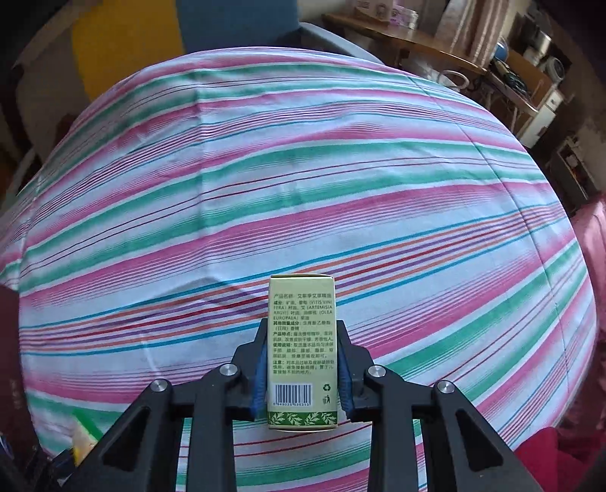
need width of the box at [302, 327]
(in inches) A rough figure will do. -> Around 1in across.
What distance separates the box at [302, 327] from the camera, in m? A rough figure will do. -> Maybe 0.10m.
